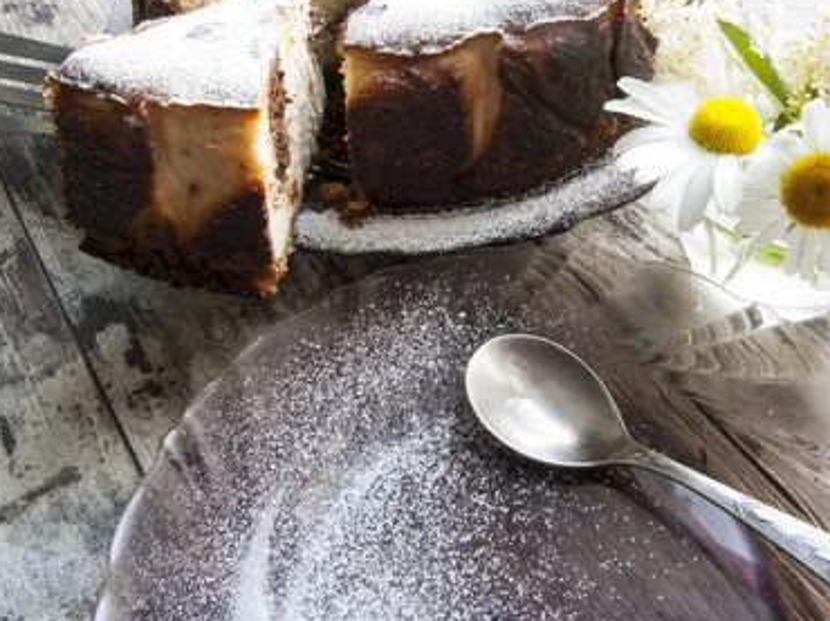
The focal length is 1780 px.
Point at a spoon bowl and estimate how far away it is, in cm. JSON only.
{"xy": [543, 402], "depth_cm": 40.1}
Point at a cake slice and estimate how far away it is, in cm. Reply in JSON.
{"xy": [194, 140], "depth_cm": 42.6}
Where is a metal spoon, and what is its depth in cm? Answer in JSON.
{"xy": [600, 438], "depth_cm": 39.6}
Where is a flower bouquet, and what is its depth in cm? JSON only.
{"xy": [790, 135], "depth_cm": 38.4}
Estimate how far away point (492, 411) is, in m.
0.401
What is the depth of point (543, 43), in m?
0.446
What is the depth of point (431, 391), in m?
0.407
